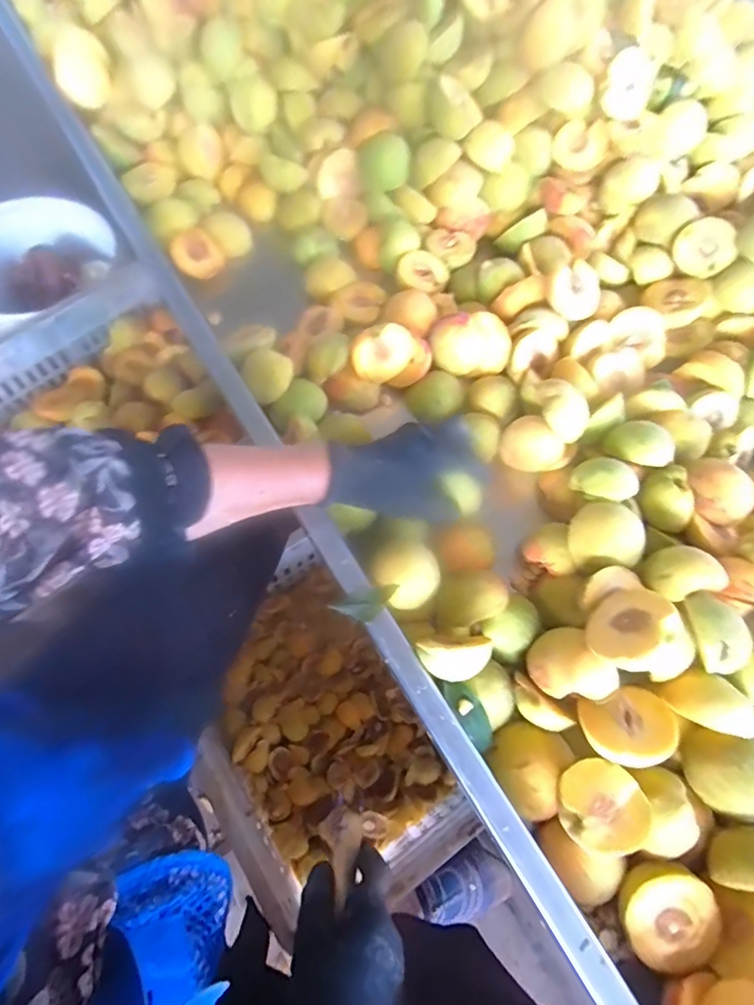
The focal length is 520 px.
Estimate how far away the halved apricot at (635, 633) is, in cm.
37.6
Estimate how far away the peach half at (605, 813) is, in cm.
35.9
